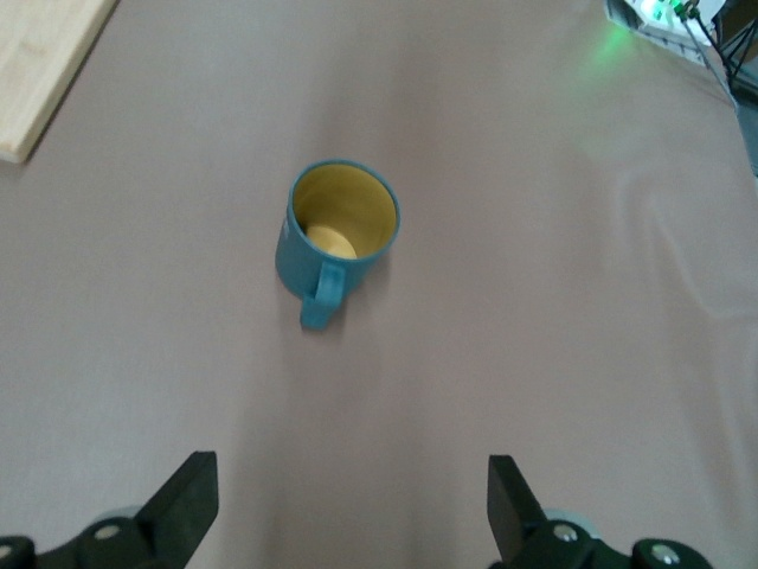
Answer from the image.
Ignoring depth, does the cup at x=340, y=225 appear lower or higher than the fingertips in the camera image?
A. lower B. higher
B
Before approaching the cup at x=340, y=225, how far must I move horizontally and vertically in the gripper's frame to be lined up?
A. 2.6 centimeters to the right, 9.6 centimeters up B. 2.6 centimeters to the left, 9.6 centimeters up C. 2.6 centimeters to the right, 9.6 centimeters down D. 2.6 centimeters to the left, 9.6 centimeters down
B
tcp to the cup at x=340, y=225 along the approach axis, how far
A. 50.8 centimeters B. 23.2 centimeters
B
